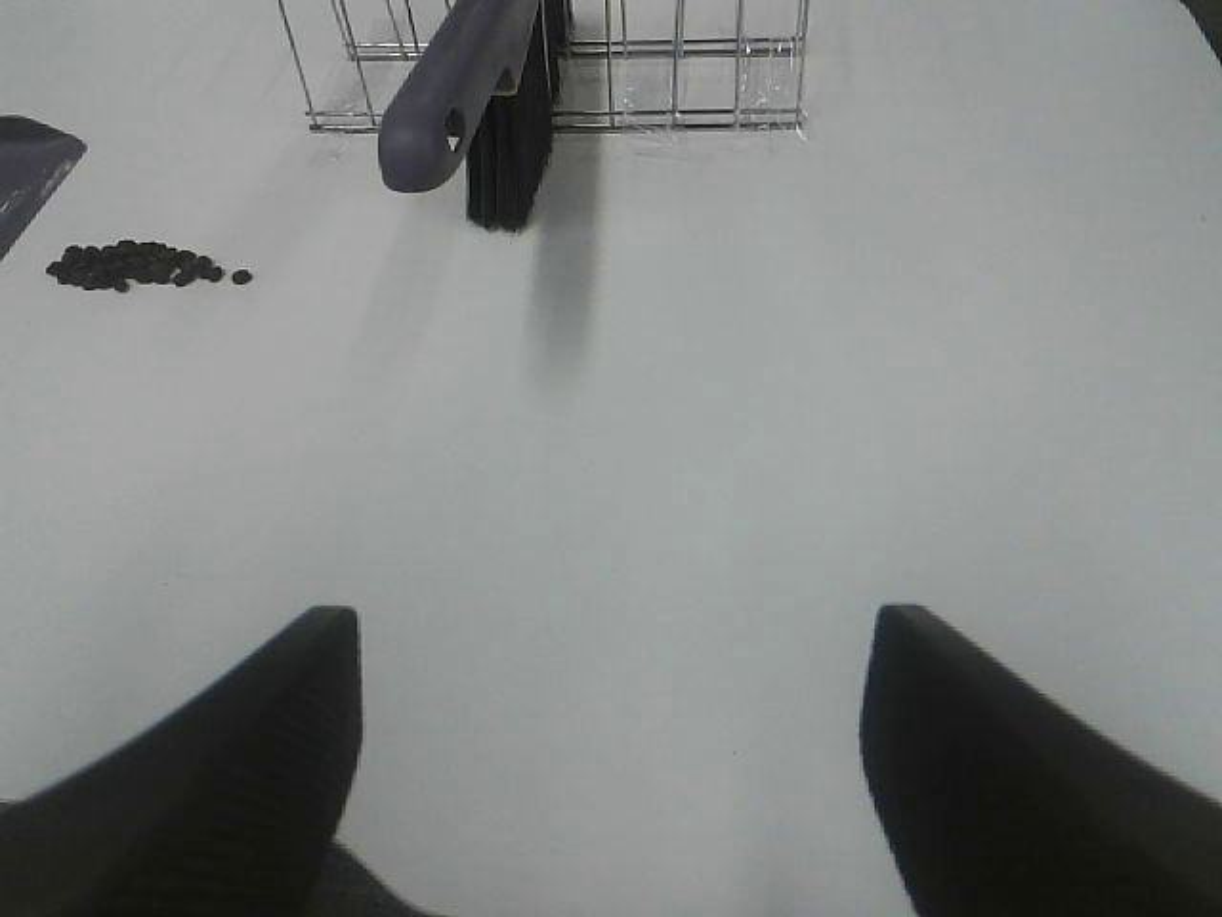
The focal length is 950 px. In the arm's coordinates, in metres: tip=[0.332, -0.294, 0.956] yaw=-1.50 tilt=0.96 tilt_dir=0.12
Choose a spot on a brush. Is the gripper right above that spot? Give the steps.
Brush: at (478, 88)
Going straight down, the gripper lands: below the image
Gap right in the image ≈ -0.058 m
Gap up in the image ≈ 0.286 m
Image right, in the arm's axes = (cos(yaw), sin(yaw)) = (cos(-1.50), sin(-1.50)) = (0.071, -0.997)
Image up, in the arm's axes = (-sin(yaw), cos(yaw)) = (0.997, 0.071)
Move = gap right * image right + gap up * image up = -0.058 * (0.071, -0.997) + 0.286 * (0.997, 0.071) = (0.281, 0.078) m
New position = tip + move = (0.332, -0.294) + (0.281, 0.078) = (0.613, -0.216) m
Distance to move = sqrt(0.281^2 + 0.078^2) = 0.292 m
Lined up (within 0.02 m)? 0.292 >= 0.02, so no
